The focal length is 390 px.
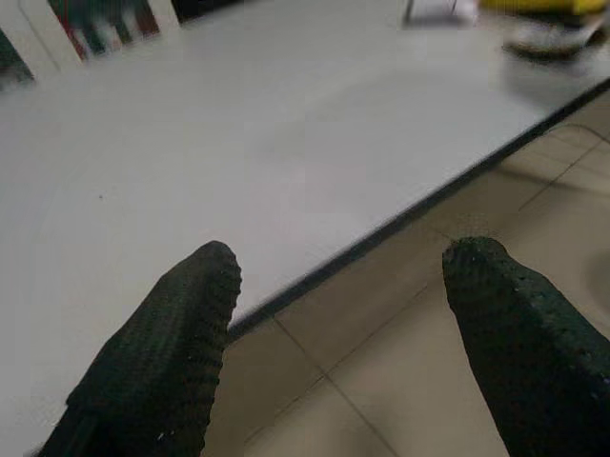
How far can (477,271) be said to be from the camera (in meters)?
0.088

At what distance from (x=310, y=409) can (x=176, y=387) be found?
33.10 inches

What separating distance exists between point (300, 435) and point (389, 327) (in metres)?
0.301

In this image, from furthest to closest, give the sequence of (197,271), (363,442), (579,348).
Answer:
(363,442), (197,271), (579,348)

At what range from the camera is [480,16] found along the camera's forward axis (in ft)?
1.276

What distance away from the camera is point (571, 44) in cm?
32.3

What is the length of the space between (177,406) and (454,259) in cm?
7.3

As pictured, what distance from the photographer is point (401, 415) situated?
78.3 centimetres

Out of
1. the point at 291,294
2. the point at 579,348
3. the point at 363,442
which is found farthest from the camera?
the point at 363,442

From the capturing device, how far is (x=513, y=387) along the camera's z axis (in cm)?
7.2

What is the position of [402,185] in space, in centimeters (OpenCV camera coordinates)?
(5.9, -2.6, 23.8)

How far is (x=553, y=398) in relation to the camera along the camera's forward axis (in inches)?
2.46

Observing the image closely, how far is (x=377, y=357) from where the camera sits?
865mm

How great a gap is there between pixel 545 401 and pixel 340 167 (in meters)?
0.210

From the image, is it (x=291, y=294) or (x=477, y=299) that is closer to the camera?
(x=477, y=299)

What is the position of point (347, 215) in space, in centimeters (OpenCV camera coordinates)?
(2.4, -0.7, 23.0)

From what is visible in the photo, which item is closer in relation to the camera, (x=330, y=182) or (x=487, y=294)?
(x=487, y=294)

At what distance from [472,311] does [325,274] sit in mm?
127

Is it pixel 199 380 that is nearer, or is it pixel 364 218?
pixel 199 380

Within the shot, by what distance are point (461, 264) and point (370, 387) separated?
0.810 meters

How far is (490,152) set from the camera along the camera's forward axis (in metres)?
0.246

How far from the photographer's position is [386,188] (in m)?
0.239

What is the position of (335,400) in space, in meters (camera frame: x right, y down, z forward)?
(0.061, 0.366, 0.826)
